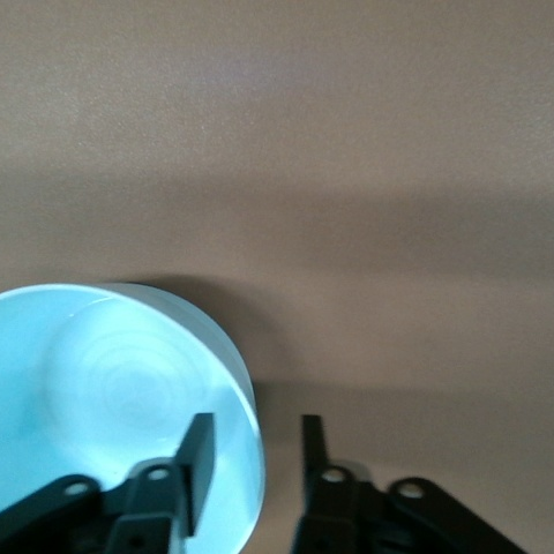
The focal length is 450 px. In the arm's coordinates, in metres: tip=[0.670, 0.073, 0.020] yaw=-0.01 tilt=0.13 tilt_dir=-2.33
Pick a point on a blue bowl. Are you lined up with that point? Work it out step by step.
Blue bowl: pixel (53, 381)
Spot straight below the gripper: (259, 441)
Offset right in the picture ≈ -0.088 m
Offset up in the picture ≈ 0.014 m
Picture right, in the arm's axes = (cos(yaw), sin(yaw)) = (cos(-0.01), sin(-0.01)) = (1.000, -0.010)
Picture up, in the arm's axes = (-sin(yaw), cos(yaw)) = (0.010, 1.000)
Move = offset right × picture right + offset up × picture up = -0.088 × (1.000, -0.010) + 0.014 × (0.010, 1.000) = (-0.088, 0.015) m
New position = tip + move = (0.670, 0.073) + (-0.088, 0.015) = (0.582, 0.088) m
Length of the move = √((-0.088)² + 0.015²) = 0.089 m
Lined up (within 0.02 m)? 0.089 ≥ 0.02, so no
